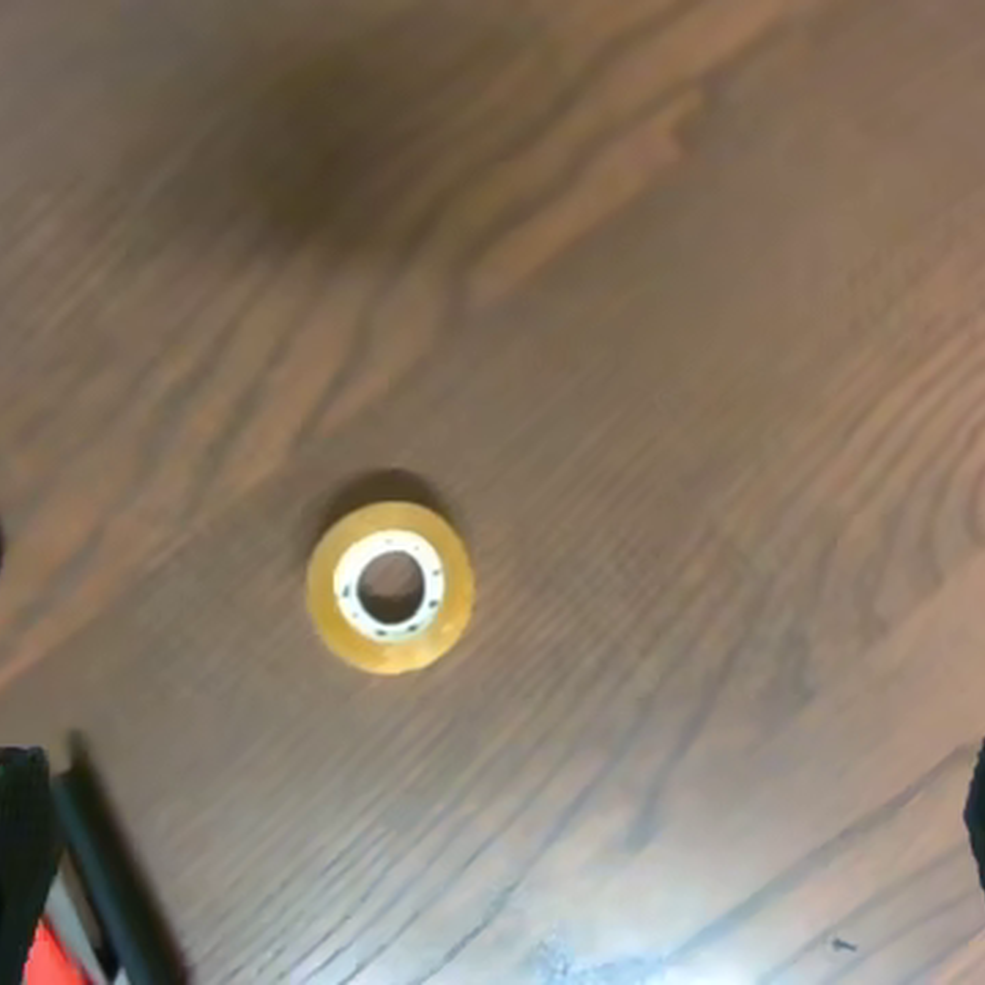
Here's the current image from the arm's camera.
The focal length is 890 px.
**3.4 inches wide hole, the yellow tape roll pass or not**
yes

